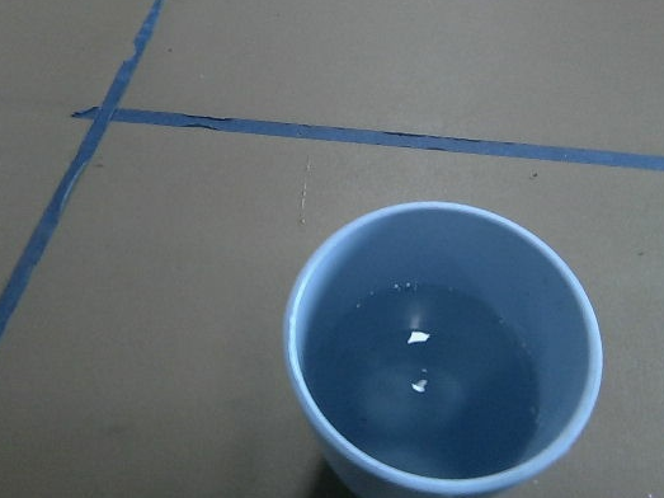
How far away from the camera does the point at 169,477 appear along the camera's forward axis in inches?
9.11

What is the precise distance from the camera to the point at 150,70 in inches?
14.06

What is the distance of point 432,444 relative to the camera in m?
0.217

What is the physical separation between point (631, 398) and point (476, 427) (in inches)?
3.18

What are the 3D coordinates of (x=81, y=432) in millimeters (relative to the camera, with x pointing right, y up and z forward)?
(-99, -73, 242)

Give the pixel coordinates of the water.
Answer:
(422, 385)

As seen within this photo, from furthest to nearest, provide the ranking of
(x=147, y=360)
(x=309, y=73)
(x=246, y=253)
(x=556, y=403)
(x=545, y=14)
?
(x=545, y=14)
(x=309, y=73)
(x=246, y=253)
(x=147, y=360)
(x=556, y=403)

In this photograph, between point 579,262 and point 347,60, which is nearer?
point 579,262

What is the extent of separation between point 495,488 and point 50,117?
314 mm

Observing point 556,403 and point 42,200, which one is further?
point 42,200

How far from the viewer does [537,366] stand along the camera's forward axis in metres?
0.175

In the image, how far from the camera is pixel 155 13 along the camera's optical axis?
38.7 centimetres

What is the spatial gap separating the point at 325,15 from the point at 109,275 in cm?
21.8

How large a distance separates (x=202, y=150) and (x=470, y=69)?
0.167 metres

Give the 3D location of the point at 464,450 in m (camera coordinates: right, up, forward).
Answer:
(0.047, -0.071, 0.210)

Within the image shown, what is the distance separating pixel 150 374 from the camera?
0.833ft

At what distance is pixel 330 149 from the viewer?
0.318 m

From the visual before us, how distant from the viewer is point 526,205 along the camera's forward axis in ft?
0.967
